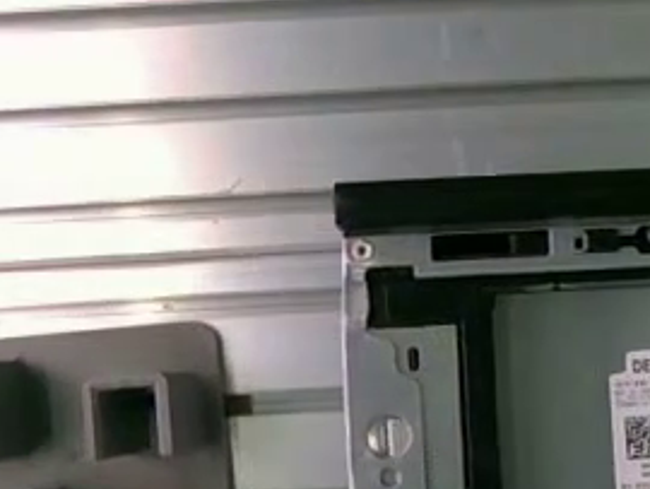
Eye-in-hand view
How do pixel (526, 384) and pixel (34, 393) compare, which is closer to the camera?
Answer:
pixel (526, 384)
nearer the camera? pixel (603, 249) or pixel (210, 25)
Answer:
pixel (603, 249)
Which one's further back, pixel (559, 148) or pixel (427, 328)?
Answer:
pixel (559, 148)
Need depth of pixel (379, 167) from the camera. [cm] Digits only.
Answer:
38.9
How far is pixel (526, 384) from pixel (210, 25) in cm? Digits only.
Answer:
24.0
